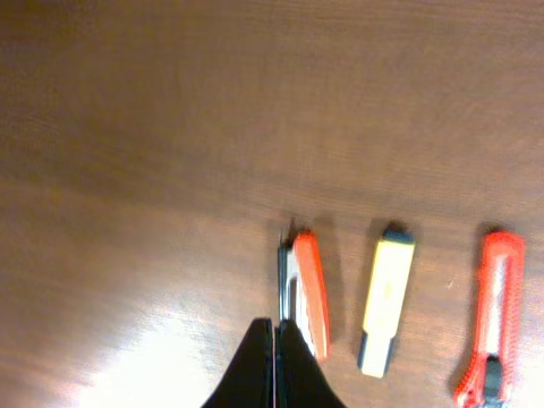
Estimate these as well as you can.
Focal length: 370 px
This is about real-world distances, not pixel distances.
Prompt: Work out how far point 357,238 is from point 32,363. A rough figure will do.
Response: 36cm.

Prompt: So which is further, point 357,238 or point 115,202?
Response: Point 115,202.

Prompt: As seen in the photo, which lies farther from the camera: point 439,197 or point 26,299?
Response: Point 26,299.

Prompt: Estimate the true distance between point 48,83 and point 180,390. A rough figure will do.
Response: 31cm.

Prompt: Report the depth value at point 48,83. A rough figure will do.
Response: 34cm.

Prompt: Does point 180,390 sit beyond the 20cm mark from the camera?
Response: Yes.

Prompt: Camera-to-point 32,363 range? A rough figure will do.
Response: 39cm.

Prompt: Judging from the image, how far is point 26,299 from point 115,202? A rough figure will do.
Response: 15cm.

